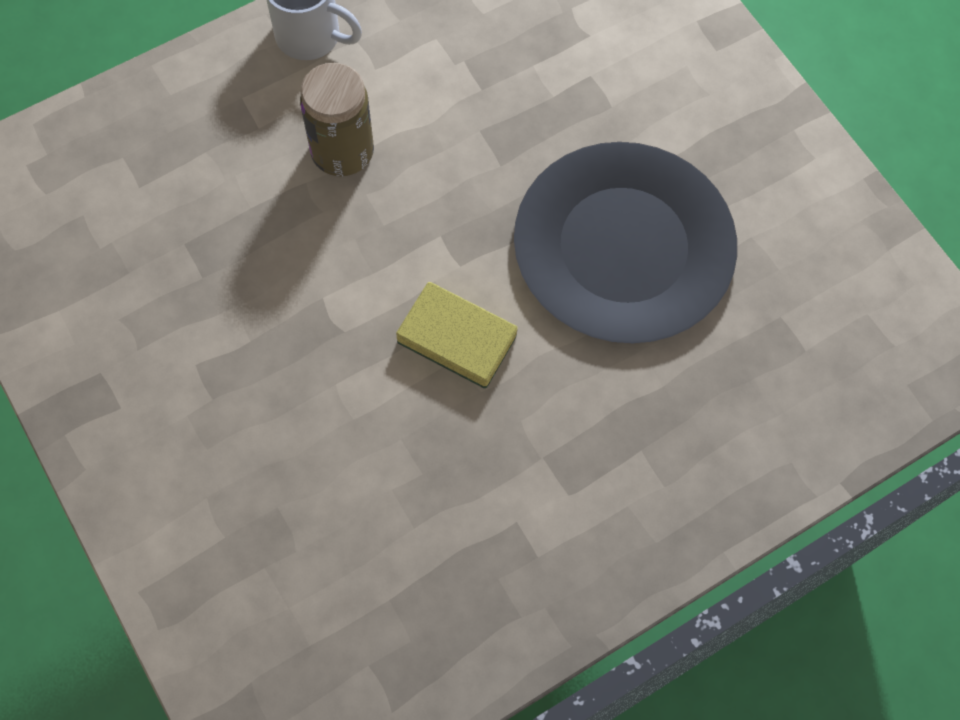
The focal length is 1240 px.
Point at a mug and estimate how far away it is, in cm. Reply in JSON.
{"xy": [310, 27], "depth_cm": 132.4}
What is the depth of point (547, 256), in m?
1.285
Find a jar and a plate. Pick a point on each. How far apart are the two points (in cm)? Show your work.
Jar: pixel (337, 119), depth ~ 122.0 cm
Plate: pixel (625, 242), depth ~ 129.9 cm
Offset in the image plane ~ 31.3 cm
Depth offset = 129.9 - 122.0 = 7.9 cm
Distance = sqrt(offset in the image plane**2 + depth offset**2) = sqrt(31.3**2 + 7.9**2) = 32.3 cm
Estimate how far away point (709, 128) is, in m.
1.355
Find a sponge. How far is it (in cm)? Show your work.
Pixel: (456, 334)
Edges: (410, 310), (503, 358)
Span in pixels = sqrt((503 - 410)**2 + (358 - 310)**2) = 105 px
Real span ~ 10.6 cm
Distance from the camera = focal length * real span / span in pixels = 1240 * 10.6 / 105 = 125.2 cm
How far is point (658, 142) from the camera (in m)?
1.347
